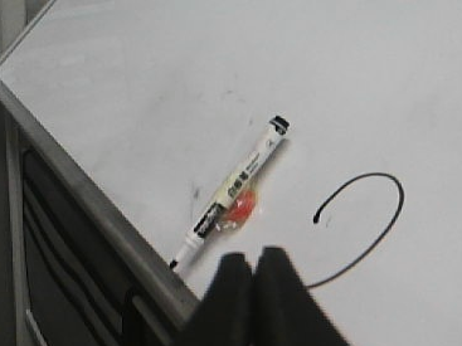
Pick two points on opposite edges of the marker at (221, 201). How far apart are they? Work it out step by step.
True span ≈ 13.5 cm
Edges: (170, 267), (284, 120)
Span in pixels = √((284 − 170)² + (267 − 120)²) = 186 px
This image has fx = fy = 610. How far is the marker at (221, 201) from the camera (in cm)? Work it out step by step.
Depth = focal length × true span ÷ span in pixels = 610 × 13.5 ÷ 186 = 44.3 cm
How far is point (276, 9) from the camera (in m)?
0.573
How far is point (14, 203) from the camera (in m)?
1.018
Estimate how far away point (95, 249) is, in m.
0.705
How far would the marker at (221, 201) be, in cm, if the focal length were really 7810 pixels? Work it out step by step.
Depth = focal length × true span ÷ span in pixels = 7810 × 13.5 ÷ 186 = 566.9 cm
